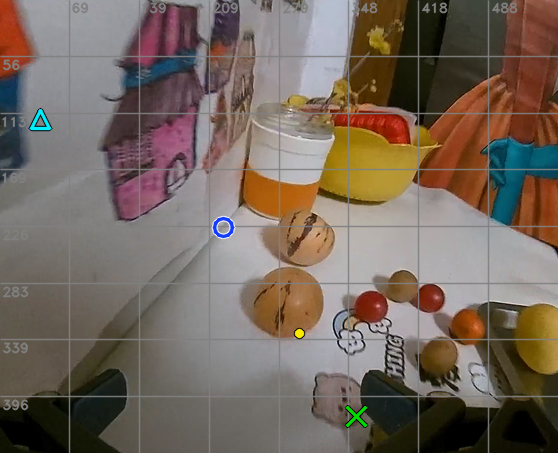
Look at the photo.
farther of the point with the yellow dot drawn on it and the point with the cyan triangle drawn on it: the point with the yellow dot drawn on it
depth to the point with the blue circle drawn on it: 342 mm
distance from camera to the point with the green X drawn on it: 186 mm
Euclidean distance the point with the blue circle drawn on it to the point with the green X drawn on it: 212 mm
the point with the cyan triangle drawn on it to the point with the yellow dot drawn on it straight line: 191 mm
